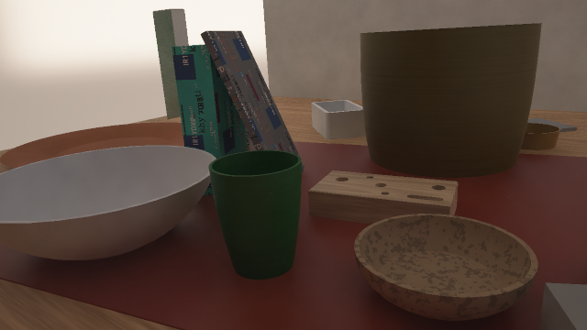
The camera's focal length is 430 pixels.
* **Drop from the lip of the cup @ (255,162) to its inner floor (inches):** 2.5
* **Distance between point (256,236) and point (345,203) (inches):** 4.0
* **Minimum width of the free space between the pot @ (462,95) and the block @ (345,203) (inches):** 2.5
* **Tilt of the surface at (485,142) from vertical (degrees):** 8
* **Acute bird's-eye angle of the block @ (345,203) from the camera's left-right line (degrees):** 25
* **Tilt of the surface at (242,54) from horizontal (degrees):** 68
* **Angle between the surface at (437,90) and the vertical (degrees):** 2
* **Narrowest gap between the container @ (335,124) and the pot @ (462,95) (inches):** 2.0
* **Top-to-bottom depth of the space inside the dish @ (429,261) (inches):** 0.8
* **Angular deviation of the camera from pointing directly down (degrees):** 73
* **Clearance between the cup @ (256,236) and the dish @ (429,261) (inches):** 1.4
